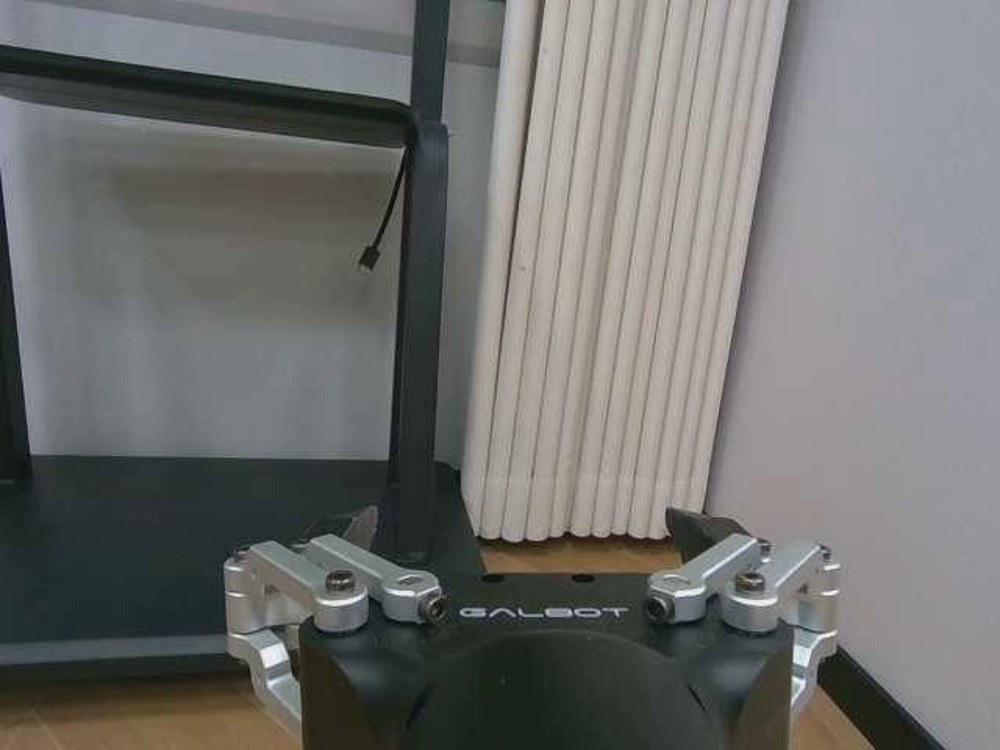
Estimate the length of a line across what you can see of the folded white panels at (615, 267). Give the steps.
Actual span ≈ 36.3 cm
Opposite edges: (487, 256), (741, 279)
Apparent span = √((741 - 487)² + (279 - 256)²) = 255 px
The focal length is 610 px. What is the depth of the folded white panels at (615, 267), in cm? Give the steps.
Depth = focal length · actual span / apparent span = 610 · 36.3 / 255 = 86.8 cm
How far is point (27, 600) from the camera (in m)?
0.58
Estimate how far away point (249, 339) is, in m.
0.92
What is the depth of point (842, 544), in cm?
70.1
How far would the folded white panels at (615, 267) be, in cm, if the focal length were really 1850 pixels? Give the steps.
Depth = focal length · actual span / apparent span = 1850 · 36.3 / 255 = 263.4 cm
